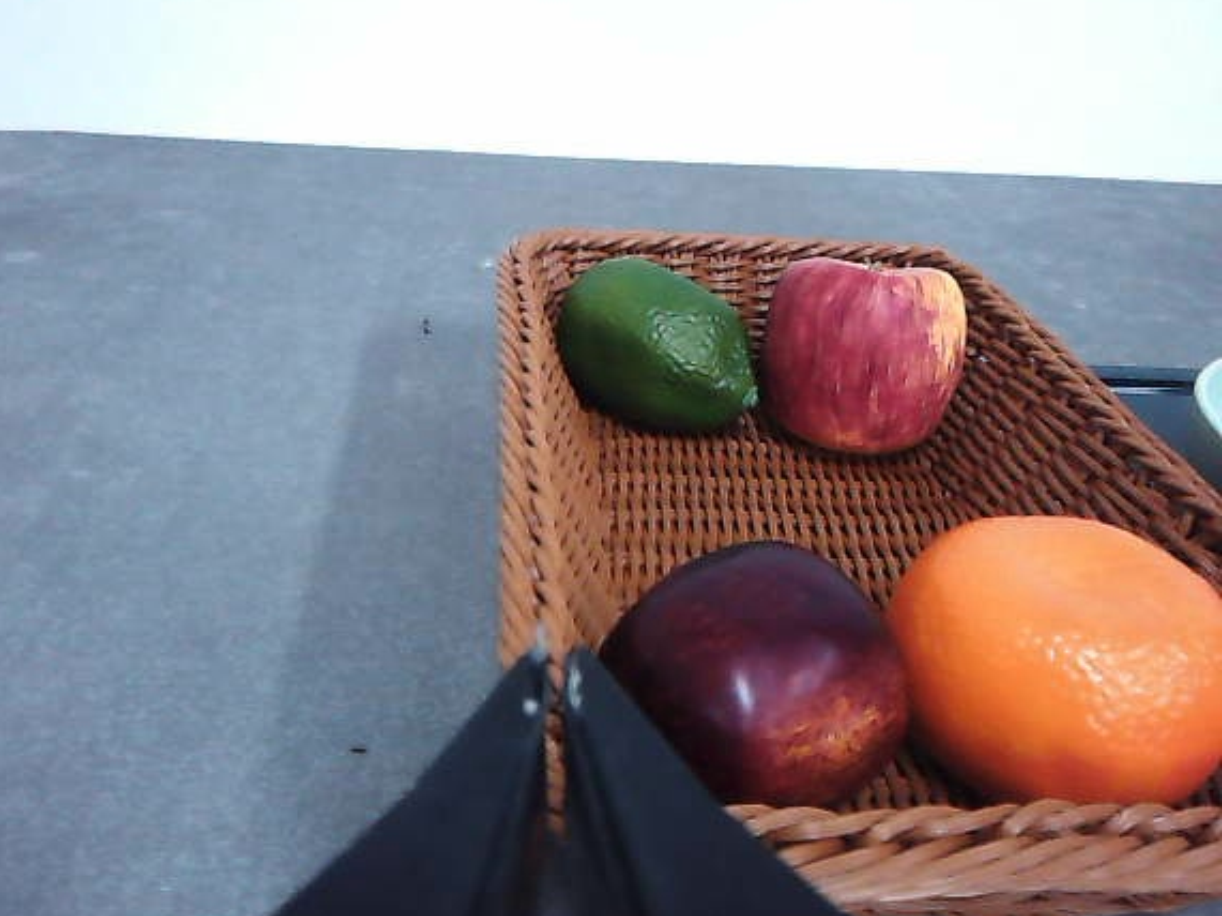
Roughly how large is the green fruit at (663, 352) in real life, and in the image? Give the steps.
Actual span ≈ 7.9 cm
Endpoints: (563, 307), (756, 395)
Apparent span = √((756 - 563)² + (395 - 307)²) = 212 px
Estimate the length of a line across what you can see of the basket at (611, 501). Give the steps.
Actual span ≈ 19.8 cm
Endpoints: (501, 453), (1173, 453)
Apparent span = 1173 - 501 = 672 px
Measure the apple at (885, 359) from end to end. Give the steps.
Actual span ≈ 6.7 cm
Endpoints: (765, 348), (961, 366)
Apparent span = √((961 - 765)² + (366 - 348)²) = 197 px
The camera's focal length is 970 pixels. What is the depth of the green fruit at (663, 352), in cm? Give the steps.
Depth = focal length · actual span / apparent span = 970 · 7.9 / 212 = 36.1 cm
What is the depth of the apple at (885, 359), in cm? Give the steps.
Depth = focal length · actual span / apparent span = 970 · 6.7 / 197 = 33.0 cm
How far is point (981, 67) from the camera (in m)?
0.692
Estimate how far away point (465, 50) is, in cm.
66.0
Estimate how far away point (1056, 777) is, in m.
0.206
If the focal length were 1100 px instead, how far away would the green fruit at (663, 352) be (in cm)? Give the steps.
Depth = focal length · actual span / apparent span = 1100 · 7.9 / 212 = 41.0 cm
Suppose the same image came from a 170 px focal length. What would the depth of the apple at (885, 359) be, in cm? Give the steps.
Depth = focal length · actual span / apparent span = 170 · 6.7 / 197 = 5.8 cm
